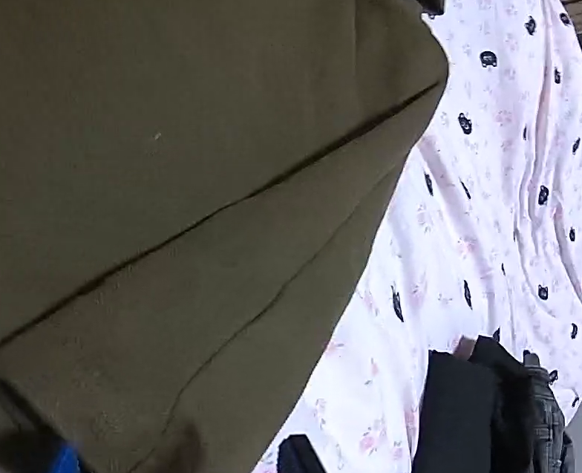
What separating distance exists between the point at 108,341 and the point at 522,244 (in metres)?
0.78

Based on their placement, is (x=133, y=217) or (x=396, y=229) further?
(x=396, y=229)

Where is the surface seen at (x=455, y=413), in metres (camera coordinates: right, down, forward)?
(0.141, 0.135, 0.338)

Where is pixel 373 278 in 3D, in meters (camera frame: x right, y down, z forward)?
(0.050, 0.023, 0.271)

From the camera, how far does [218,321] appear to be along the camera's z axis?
0.498 feet

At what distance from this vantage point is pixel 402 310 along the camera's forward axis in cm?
30.1

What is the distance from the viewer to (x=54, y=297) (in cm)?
11.5

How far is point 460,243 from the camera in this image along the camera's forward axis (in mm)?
449

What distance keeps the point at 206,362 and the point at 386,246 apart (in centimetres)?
17.9

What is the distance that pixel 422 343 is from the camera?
1.066ft

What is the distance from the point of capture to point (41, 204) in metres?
0.12

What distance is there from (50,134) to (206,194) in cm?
6.0

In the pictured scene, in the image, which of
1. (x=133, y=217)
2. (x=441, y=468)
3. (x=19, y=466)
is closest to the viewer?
(x=19, y=466)

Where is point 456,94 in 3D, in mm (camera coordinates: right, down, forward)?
(236, -202, 591)

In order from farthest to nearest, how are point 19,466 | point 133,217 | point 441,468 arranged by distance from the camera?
point 441,468 → point 133,217 → point 19,466

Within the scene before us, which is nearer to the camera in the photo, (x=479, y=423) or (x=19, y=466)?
(x=19, y=466)

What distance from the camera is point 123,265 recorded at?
13.4 centimetres

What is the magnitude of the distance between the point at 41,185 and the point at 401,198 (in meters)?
0.27

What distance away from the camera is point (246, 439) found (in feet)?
0.48

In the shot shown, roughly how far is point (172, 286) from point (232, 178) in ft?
0.17

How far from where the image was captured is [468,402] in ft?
1.15

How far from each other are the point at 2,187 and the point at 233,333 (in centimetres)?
9.1

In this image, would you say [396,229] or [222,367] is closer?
[222,367]
